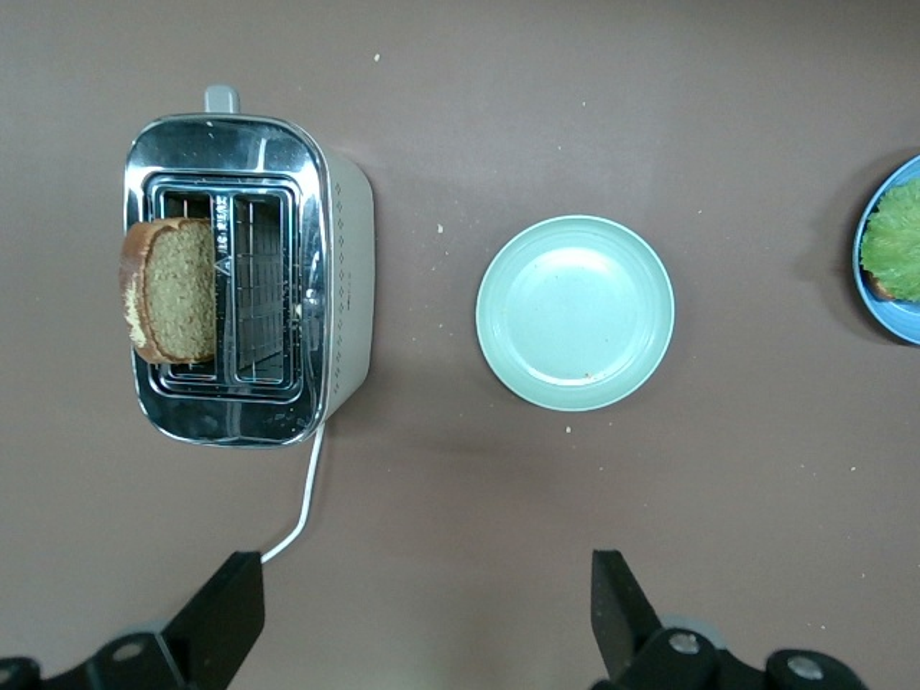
Does the pale green plate located at (577,295) have a width larger than 10cm?
Answer:
yes
Which is at a greater distance from the camera, the pale green plate located at (577,295) or the toaster located at (285,204)?
Answer:
the pale green plate
Need depth of the blue plate located at (896,315) from the camera. Report lengths in cm.
Answer:
approx. 56.1cm
